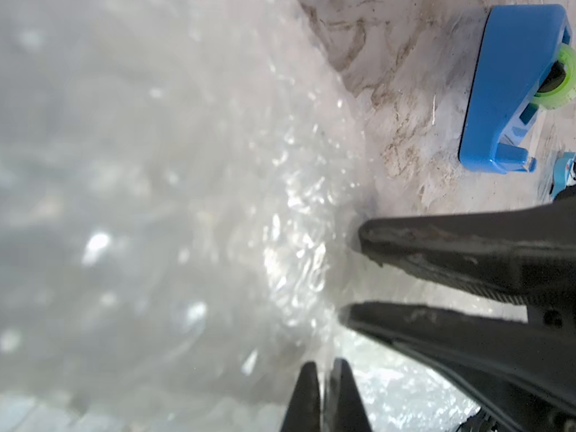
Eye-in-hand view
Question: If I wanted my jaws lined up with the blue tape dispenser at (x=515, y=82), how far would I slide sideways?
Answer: About 14.0 cm right.

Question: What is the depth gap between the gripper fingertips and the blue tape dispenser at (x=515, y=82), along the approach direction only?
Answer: Around 20.4 cm to go.

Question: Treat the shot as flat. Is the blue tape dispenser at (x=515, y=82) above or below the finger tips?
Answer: The blue tape dispenser at (x=515, y=82) appears above the finger tips in the shot.

